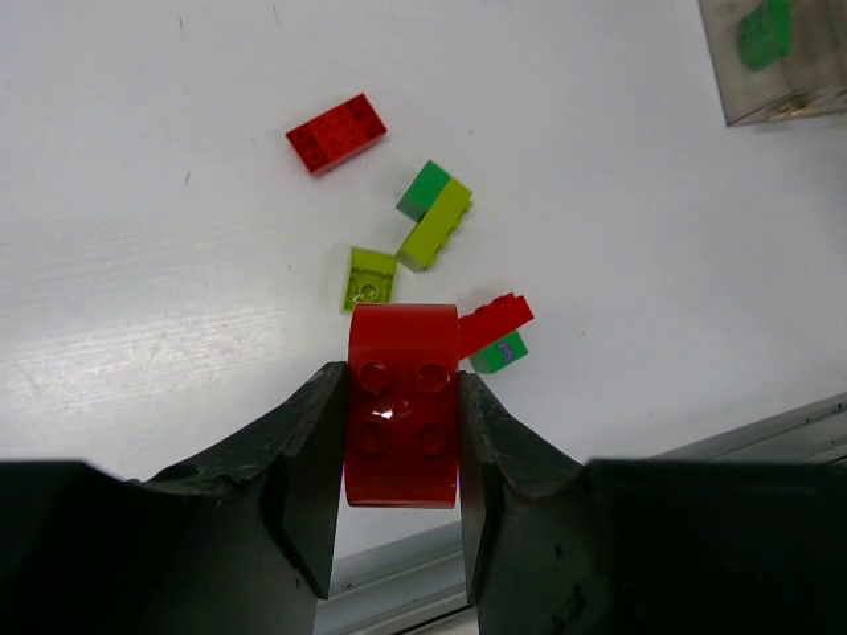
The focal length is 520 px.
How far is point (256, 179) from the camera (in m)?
0.35
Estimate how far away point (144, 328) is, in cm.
32.7
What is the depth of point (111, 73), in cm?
33.3
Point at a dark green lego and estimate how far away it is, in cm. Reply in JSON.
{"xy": [765, 27], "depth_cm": 43.9}
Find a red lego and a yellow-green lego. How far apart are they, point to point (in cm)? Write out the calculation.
Red lego: at (401, 459), depth ≈ 14.5 cm
Yellow-green lego: at (430, 234), depth ≈ 34.9 cm
Difference across the image ≈ 9.8 cm
Depth difference = 34.9 - 14.5 = 20.4 cm
Straight-line distance = √(difference across the image² + depth difference²) = √(9.8² + 20.4²) = 22.6 cm
